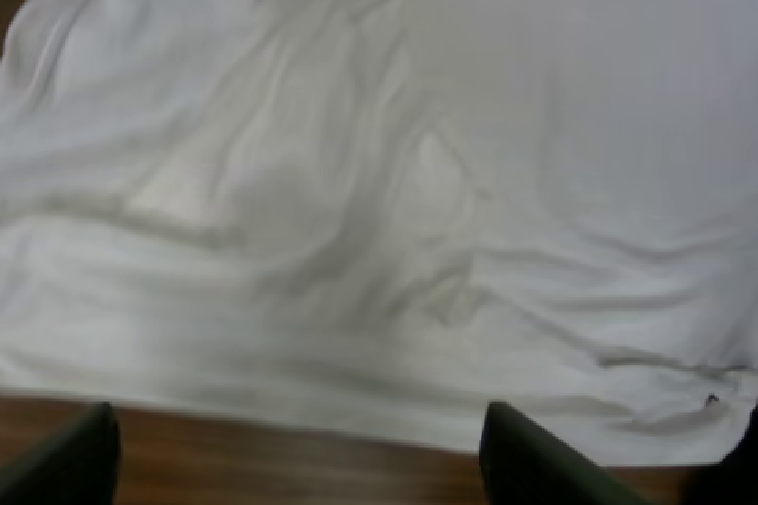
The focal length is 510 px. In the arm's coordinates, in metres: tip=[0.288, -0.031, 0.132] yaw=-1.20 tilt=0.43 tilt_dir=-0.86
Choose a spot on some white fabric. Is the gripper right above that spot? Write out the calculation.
White fabric: at (341, 196)
Going straight down, the gripper lands at: (170, 225)
Error right in the image ≈ 0.083 m
Error up in the image ≈ 0.006 m
Image right, in the arm's axes = (cos(yaw), sin(yaw)) = (cos(-1.20), sin(-1.20)) = (0.362, -0.932)
Image up, in the arm's axes = (-sin(yaw), cos(yaw)) = (0.932, 0.362)
Move = error right · image right + error up · image up = 0.083 · (0.362, -0.932) + 0.006 · (0.932, 0.362) = (0.036, -0.075) m
New position = tip + move = (0.288, -0.031) + (0.036, -0.075) = (0.324, -0.106) m
Distance to move = √(0.036² + (-0.075)²) = 0.083 m
Lined up (within 0.02 m)? 0.083 ≥ 0.02, so no
